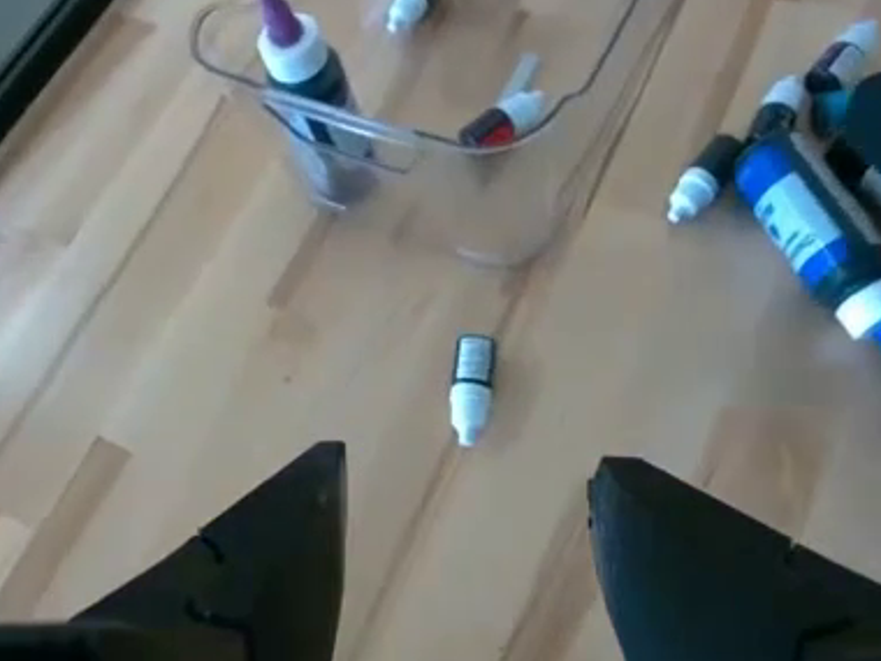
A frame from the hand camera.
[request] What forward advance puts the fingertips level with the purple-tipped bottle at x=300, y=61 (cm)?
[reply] Roughly 22.8 cm
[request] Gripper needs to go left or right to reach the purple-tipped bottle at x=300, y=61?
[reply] Left
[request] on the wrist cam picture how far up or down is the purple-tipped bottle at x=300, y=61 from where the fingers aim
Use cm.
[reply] 6.1 cm up
